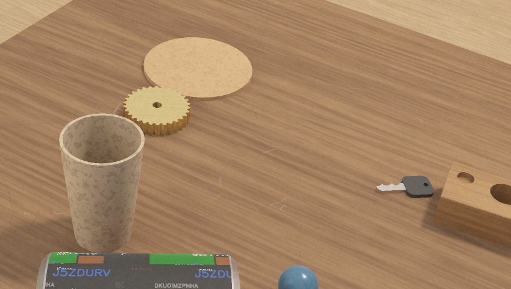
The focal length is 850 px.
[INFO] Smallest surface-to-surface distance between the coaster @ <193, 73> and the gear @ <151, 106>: 0.5 cm
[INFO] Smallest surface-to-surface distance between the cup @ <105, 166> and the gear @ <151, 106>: 9.4 cm
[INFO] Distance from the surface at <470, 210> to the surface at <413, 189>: 5.5 cm
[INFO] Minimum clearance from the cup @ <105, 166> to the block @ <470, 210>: 21.9 cm
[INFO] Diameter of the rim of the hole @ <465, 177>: 1.3 cm
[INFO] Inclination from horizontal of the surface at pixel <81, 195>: 85°
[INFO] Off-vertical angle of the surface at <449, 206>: 0°
